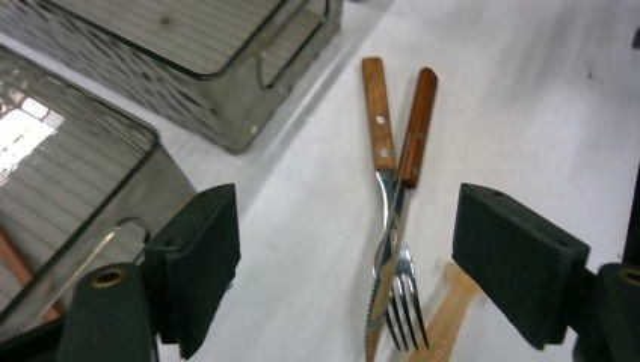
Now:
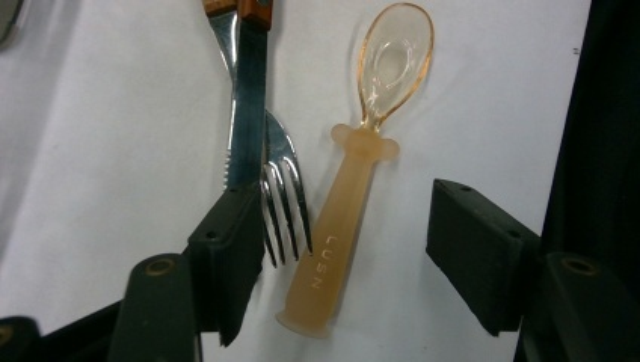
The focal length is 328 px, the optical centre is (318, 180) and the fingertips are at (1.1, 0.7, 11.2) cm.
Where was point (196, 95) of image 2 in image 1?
[354, 215]
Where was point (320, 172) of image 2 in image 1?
[429, 292]
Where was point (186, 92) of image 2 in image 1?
[347, 211]
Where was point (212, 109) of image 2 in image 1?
[362, 227]
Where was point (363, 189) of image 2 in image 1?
[461, 314]
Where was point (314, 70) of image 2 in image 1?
[435, 220]
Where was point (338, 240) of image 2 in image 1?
[445, 346]
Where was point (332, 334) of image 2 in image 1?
out of view
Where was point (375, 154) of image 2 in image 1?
[474, 291]
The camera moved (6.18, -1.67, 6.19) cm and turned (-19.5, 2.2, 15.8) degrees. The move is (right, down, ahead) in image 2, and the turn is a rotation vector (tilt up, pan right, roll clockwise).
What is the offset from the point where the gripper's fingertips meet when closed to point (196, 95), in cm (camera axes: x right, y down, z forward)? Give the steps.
In image 1: (354, 215)
Lens distortion: small
Without the rotation = (354, 215) rotated by (19.5, -2.2, -15.8) degrees = (335, 94)
Shift in x = 335 − 196 = 139 px
Pixels from centre = 335 − 318 = 17 px
Depth = (focal length × move right − pixels from centre × move ahead) / shift = (328 × 6.18 − 17 × 6.19) / 139 = (2027.04 − 105.23) / 139 = 1921.81 / 139 = 13.8 cm
Right of the camera = (x − centre x) × depth / focal length = (196 − 318) × 13.8 / 328 = -5.1 cm
Down from the camera = (y − centre y) × depth / focal length = (95 − 180) × 13.8 / 328 = -3.6 cm
Offset = (right, down, depth) − fingertips = (-5.1, -3.6, 13.8) − (1.1, 0.7, 11.2) = (-6.2, -4.3, 2.6) cm
Would closing now pinch that exact spot? no
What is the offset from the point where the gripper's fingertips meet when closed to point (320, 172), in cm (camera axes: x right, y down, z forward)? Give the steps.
In image 1: (429, 292)
Lens distortion: small
Without the rotation = (429, 292) rotated by (19.5, -2.2, -15.8) degrees = (421, 147)
Shift in x = 421 − 320 = 101 px
Pixels from centre = 421 − 318 = 103 px
Depth = (focal length × move right − pixels from centre × move ahead) / shift = (328 × 6.18 − 103 × 6.19) / 101 = (2027.04 − 637.57) / 101 = 1389.47 / 101 = 13.8 cm
Right of the camera = (x − centre x) × depth / focal length = (320 − 318) × 13.8 / 328 = 0.1 cm
Down from the camera = (y − centre y) × depth / focal length = (172 − 180) × 13.8 / 328 = -0.3 cm
Offset = (right, down, depth) − fingertips = (0.1, -0.3, 13.8) − (1.1, 0.7, 11.2) = (-1.0, -1.0, 2.6) cm
Would closing now pinch that exact spot? no
